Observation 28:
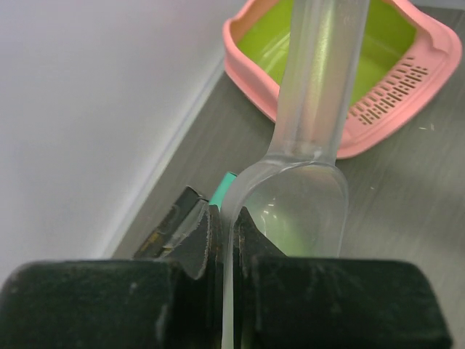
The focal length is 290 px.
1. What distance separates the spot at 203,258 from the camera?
Around 3.1 inches
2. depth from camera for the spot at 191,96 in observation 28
Around 27.2 inches
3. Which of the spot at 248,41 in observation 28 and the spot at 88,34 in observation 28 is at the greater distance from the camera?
The spot at 248,41 in observation 28
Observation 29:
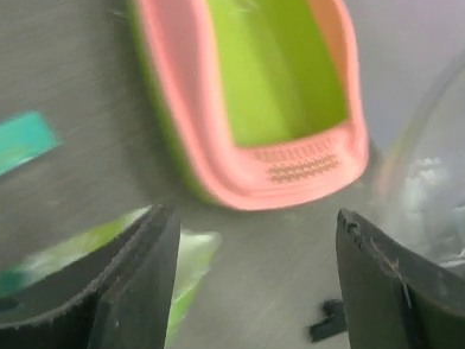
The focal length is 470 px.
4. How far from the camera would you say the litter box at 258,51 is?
Around 27.3 inches
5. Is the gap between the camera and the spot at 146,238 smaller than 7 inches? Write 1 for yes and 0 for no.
1
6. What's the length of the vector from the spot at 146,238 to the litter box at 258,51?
Around 24.1 inches
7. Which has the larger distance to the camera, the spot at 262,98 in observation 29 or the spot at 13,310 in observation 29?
The spot at 262,98 in observation 29
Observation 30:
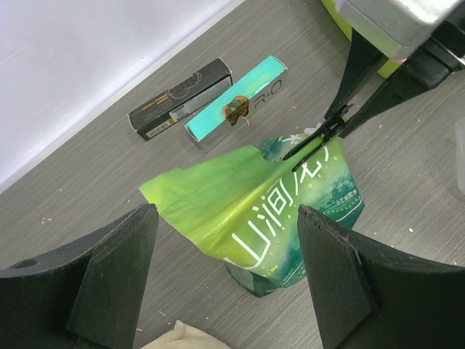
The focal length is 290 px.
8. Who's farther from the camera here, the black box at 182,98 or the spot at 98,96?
The spot at 98,96
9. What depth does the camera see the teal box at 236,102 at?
Around 17.8 inches
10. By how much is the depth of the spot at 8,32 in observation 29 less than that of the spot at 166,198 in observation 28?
5.0 inches
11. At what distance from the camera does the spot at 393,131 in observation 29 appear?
Around 31.6 inches
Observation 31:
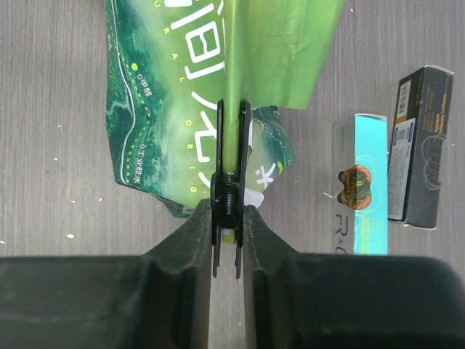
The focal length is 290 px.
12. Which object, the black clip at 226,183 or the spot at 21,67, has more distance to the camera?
The spot at 21,67
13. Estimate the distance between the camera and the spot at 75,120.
Around 11.6 inches
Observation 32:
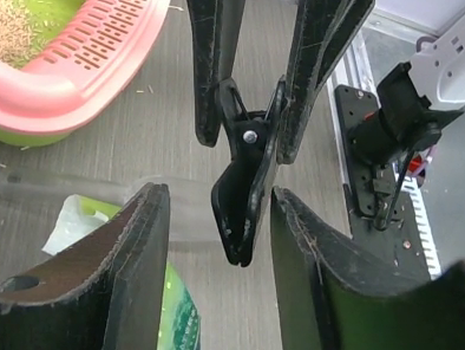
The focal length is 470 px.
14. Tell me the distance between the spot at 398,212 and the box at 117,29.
Around 16.0 inches
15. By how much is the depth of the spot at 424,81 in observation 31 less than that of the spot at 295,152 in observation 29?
8.9 inches
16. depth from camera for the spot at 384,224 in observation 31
Around 12.1 inches
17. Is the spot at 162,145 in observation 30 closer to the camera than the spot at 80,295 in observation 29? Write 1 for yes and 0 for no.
0
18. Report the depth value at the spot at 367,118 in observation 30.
Around 9.0 inches
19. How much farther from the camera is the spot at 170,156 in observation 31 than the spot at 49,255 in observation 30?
3.7 inches
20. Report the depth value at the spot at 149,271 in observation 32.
Around 4.3 inches
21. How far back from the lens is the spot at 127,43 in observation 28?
Around 20.4 inches
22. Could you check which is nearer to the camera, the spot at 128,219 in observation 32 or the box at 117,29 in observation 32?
The spot at 128,219 in observation 32
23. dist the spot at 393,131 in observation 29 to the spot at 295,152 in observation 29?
Around 12.8 inches
